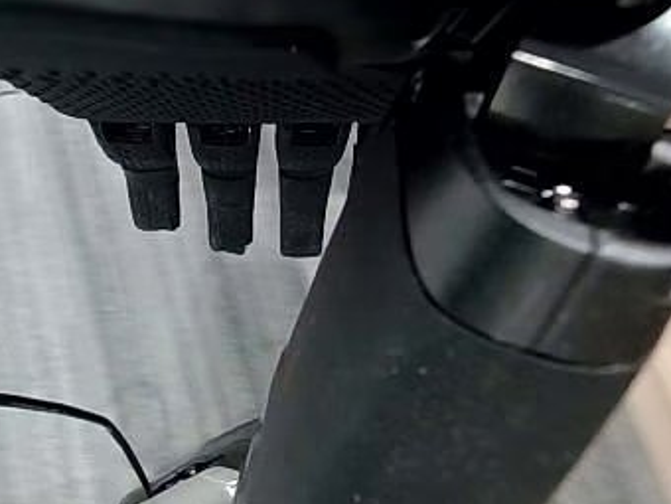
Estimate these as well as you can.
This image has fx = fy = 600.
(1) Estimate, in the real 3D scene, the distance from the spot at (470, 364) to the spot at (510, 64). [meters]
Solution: 0.032 meters
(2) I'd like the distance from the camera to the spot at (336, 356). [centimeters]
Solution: 7.9 centimeters
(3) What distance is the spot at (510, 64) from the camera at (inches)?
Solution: 2.2 inches
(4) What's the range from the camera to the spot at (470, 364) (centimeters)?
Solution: 6.8 centimeters
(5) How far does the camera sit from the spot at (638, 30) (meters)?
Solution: 0.058 meters
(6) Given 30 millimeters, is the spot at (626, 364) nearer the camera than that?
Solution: no
